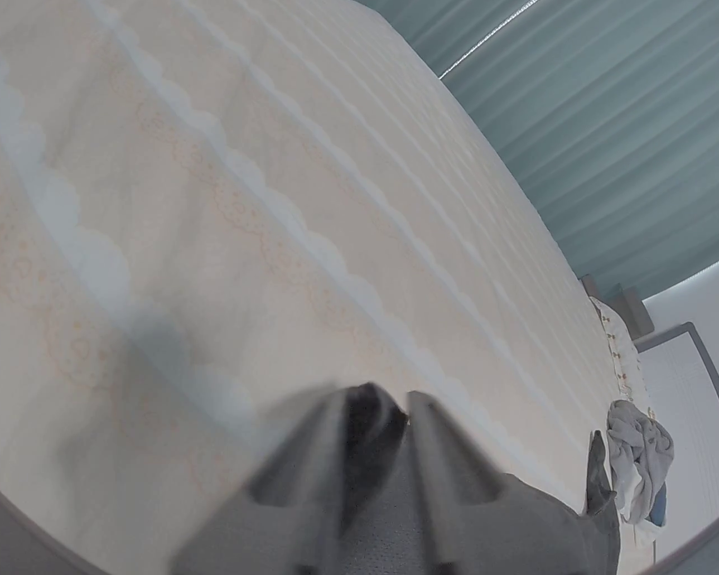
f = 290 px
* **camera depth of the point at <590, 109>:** 87.0 cm.
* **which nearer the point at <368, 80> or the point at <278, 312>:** The point at <278, 312>.
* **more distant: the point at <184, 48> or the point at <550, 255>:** The point at <550, 255>.
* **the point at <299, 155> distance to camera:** 16.2 cm.
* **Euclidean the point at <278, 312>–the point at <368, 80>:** 33.8 cm.
